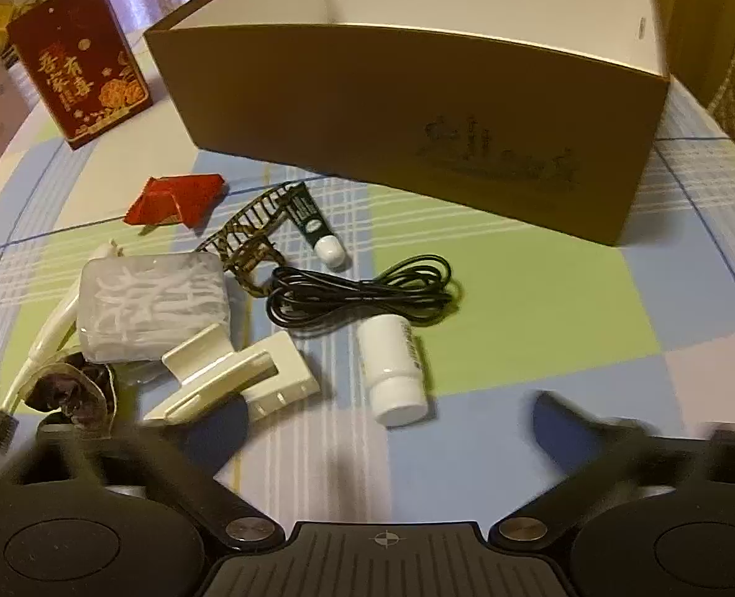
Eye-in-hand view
Input: In this photo, does the small white pill bottle seen at (x=394, y=370) lie less than 500 millimeters from the point the shot was taken from?
Output: Yes.
Input: From the camera, how far is the spot at pixel (x=308, y=282)?
Output: 247 millimeters.
Input: Which is at less depth: the red foil snack packet seen at (x=176, y=202) or the spot at pixel (x=373, y=359)?
Output: The spot at pixel (x=373, y=359).
Input: Tell me the distance between the camera and the spot at pixel (x=440, y=74).
Output: 207 millimeters.
Input: How far from the small white pill bottle seen at (x=394, y=370) is the red foil snack packet seen at (x=176, y=202)?
Output: 198 millimeters.
Input: How much is the distance from the spot at pixel (x=187, y=61) to the spot at pixel (x=726, y=192)?
Output: 397 millimeters.
Input: How far off is the spot at pixel (x=440, y=74) from the spot at pixel (x=392, y=58)?
Output: 26 millimeters.
